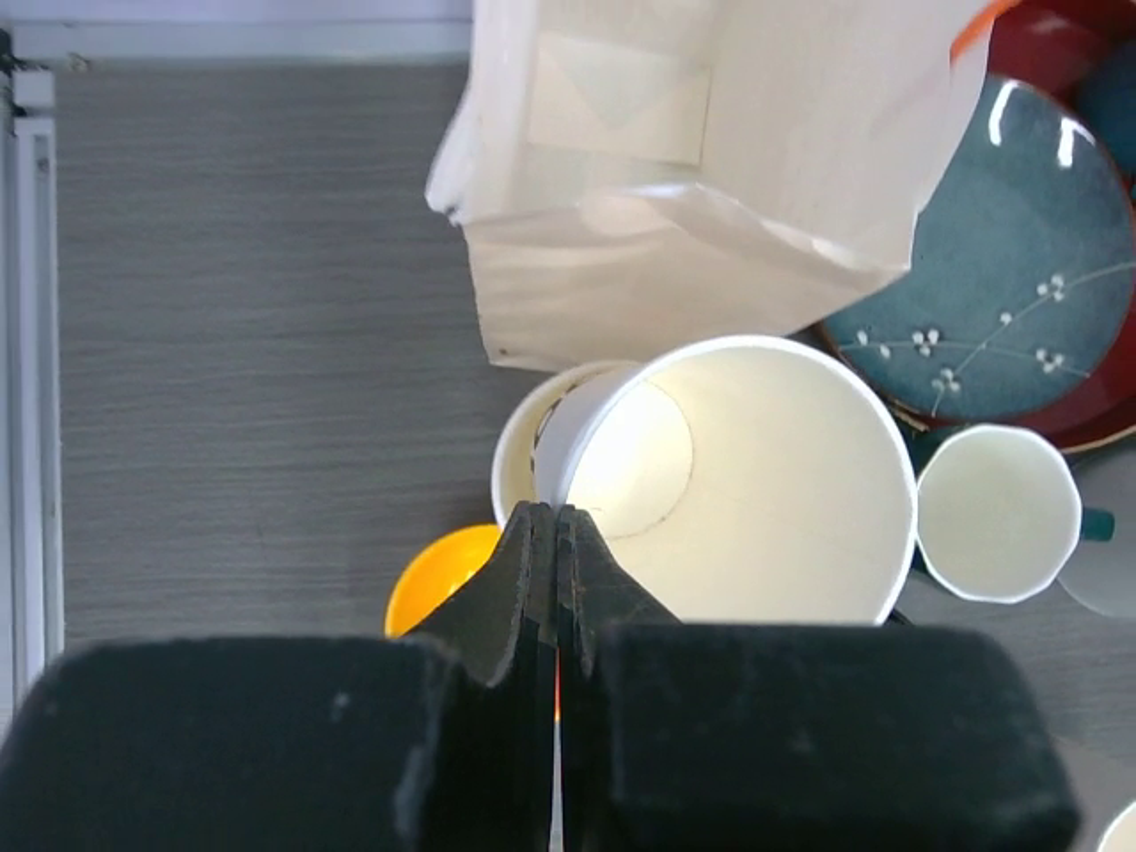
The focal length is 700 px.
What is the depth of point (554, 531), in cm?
12.3
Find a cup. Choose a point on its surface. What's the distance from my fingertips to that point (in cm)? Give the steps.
Where the fingertips would meet: at (553, 515), depth ~ 14.9 cm
Cup: at (1003, 519), depth ~ 35.3 cm
Ahead = object depth - fingertip depth = 35.3 - 14.9 = 20.4 cm
Right of the fingertips ~ 22.5 cm
Down from the fingertips ~ 2.7 cm
Total distance = sqrt(ahead**2 + right**2 + down**2) = sqrt(20.4**2 + 22.5**2 + 2.7**2) = 30.5 cm
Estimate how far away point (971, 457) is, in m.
0.350
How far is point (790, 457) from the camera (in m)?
0.194
